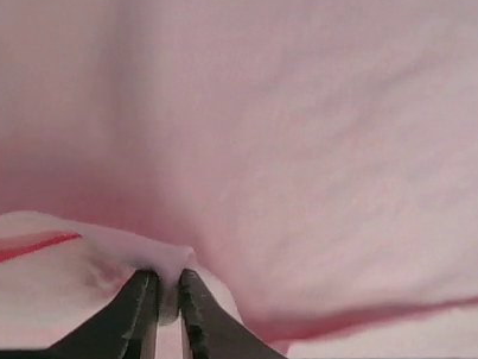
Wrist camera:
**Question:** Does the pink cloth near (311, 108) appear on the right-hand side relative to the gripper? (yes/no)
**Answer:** Yes

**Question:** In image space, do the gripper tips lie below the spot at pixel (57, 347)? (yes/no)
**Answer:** No

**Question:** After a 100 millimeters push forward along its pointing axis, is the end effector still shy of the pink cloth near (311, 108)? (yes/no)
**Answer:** No

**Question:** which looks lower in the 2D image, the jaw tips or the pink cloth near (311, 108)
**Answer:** The jaw tips

